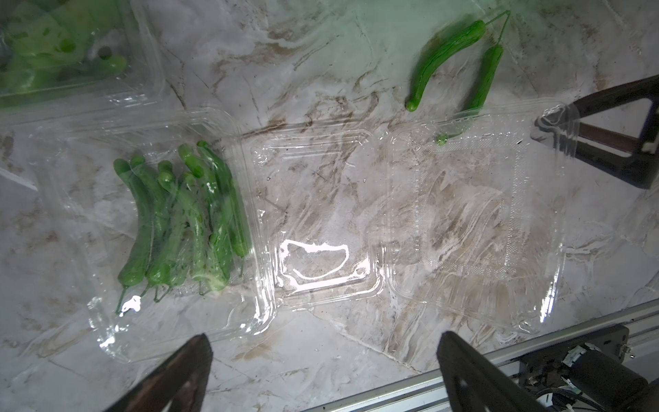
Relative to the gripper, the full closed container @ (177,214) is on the left.
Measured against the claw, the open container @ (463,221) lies right.
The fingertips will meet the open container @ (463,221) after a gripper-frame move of 172 mm to the right, 52 mm down and 190 mm forward.
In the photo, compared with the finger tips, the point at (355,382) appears lower.
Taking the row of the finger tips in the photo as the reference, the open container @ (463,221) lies above it.
